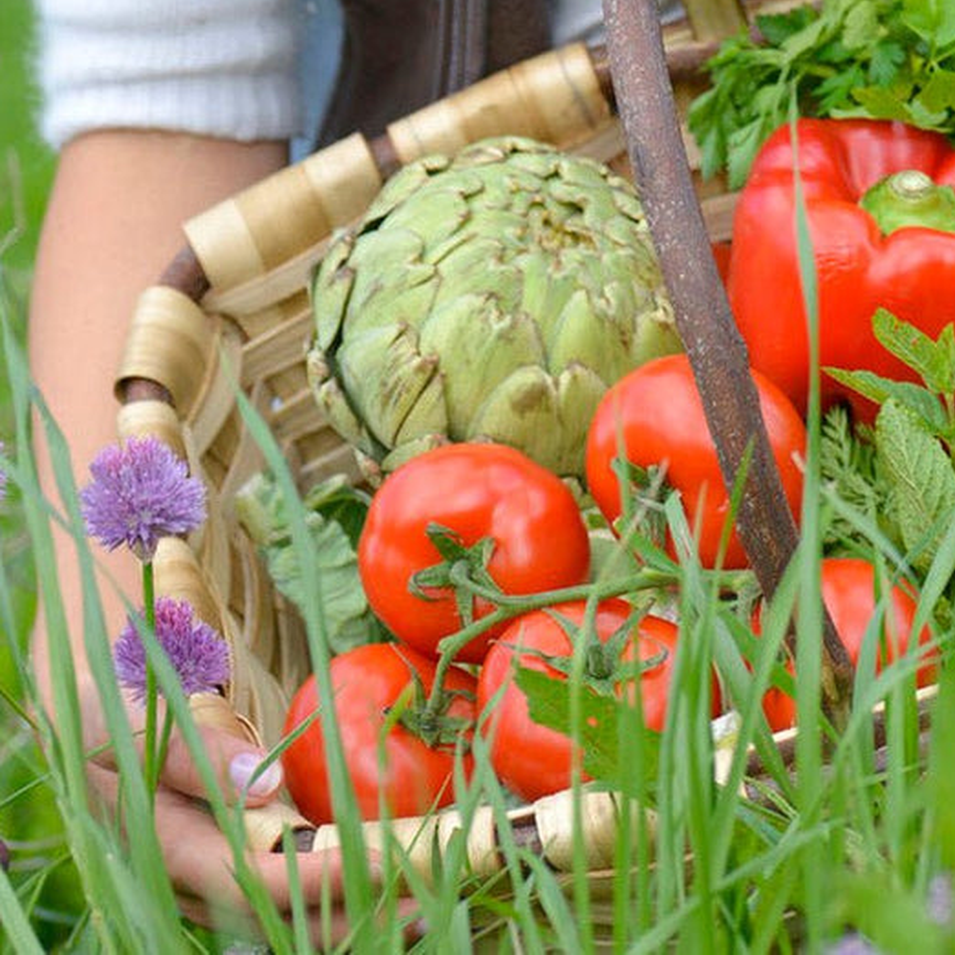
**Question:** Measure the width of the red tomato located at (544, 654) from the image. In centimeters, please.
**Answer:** The span of the red tomato located at (544, 654) from edge to edge is 5.2 cm.

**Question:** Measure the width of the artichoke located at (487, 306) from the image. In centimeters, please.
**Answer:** The span of the artichoke located at (487, 306) from edge to edge is 10.8 cm.

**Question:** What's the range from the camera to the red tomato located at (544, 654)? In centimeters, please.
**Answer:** From the lens, the red tomato located at (544, 654) is about 58.9 cm away.

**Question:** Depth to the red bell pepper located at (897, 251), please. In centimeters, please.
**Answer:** The camera sees the red bell pepper located at (897, 251) at a depth of 71.5 cm.

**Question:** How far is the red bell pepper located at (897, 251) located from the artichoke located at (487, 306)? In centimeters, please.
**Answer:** The direct distance between the red bell pepper located at (897, 251) and the artichoke located at (487, 306) works out to 11.9 cm.

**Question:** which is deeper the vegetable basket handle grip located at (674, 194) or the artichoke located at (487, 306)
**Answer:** Of the pair the vegetable basket handle grip located at (674, 194) and the artichoke located at (487, 306), the one farther out is the artichoke.

